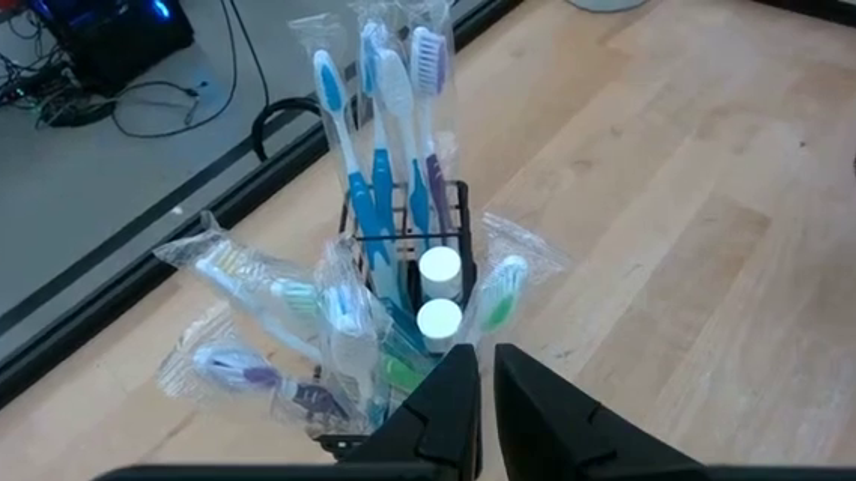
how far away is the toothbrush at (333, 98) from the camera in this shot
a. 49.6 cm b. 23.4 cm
b
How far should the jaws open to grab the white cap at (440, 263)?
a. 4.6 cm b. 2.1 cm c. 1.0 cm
b
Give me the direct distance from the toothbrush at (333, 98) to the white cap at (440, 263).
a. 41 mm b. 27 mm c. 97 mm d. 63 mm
c
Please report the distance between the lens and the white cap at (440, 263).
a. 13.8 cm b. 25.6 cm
b
